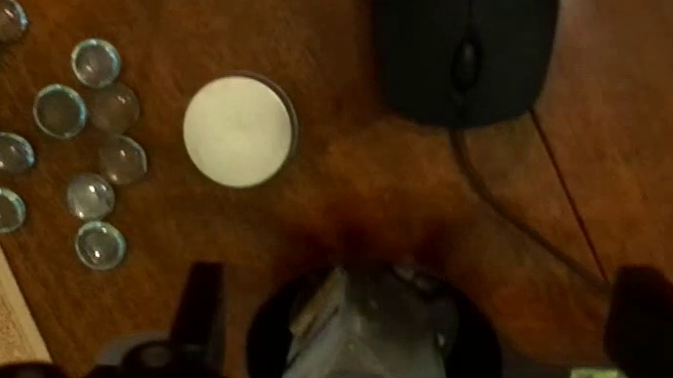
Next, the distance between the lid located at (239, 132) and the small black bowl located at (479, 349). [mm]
about 123 mm
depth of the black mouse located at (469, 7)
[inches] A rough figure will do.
about 9 in
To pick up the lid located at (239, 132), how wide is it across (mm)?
about 45 mm
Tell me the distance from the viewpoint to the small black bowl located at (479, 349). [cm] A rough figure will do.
about 27 cm
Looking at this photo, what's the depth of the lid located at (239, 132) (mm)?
about 279 mm
